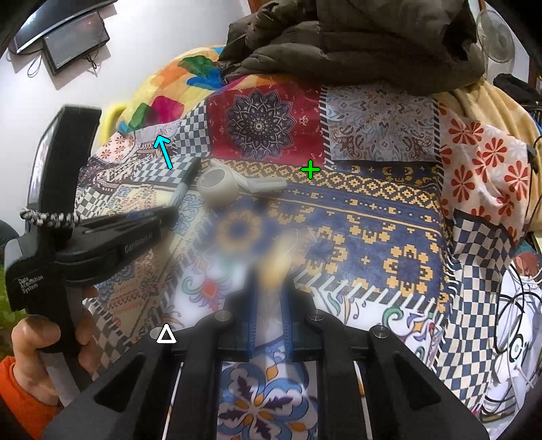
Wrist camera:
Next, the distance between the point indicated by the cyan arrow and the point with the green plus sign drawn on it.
About 43.2 cm.
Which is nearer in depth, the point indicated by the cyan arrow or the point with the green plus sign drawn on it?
The point with the green plus sign drawn on it.
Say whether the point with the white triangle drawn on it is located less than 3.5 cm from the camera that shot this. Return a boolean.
False
